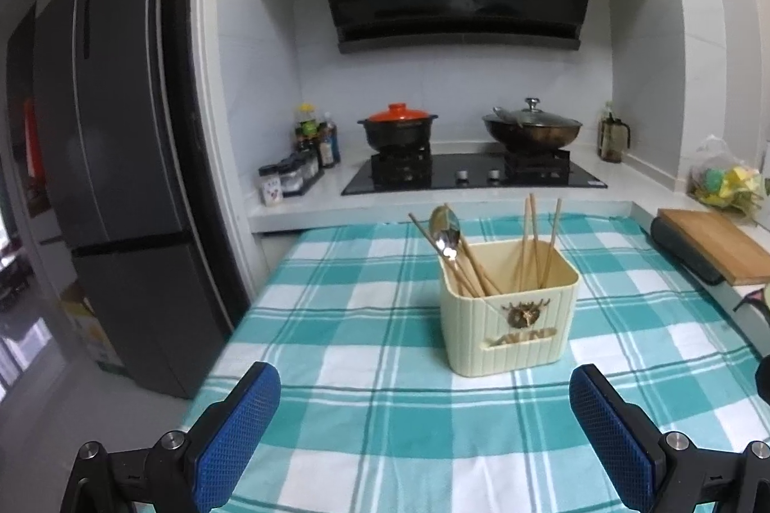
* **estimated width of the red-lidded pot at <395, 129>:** 19.7 centimeters
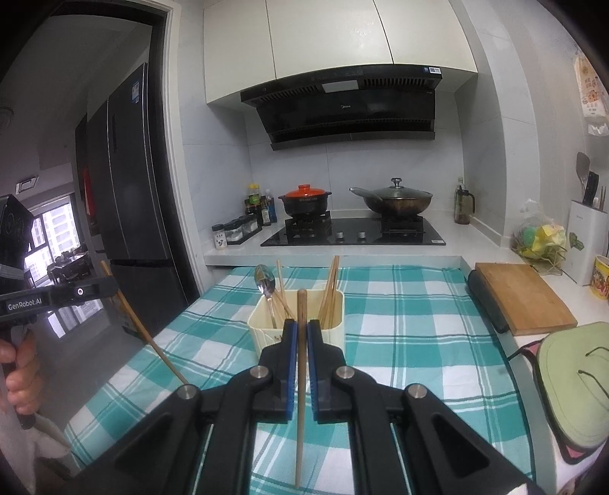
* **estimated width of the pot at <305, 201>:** 19.8 centimeters
